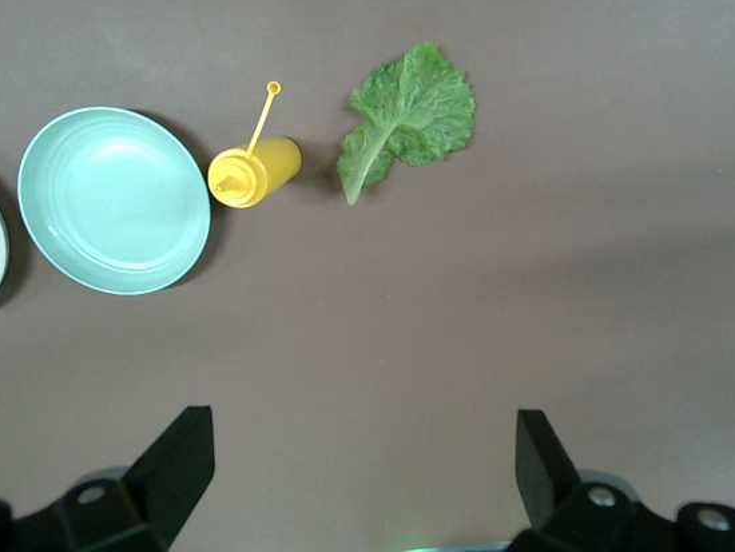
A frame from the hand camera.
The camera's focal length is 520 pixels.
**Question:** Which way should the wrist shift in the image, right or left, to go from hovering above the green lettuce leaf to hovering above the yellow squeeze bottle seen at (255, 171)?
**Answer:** left

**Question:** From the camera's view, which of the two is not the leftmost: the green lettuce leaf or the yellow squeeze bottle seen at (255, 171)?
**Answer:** the green lettuce leaf

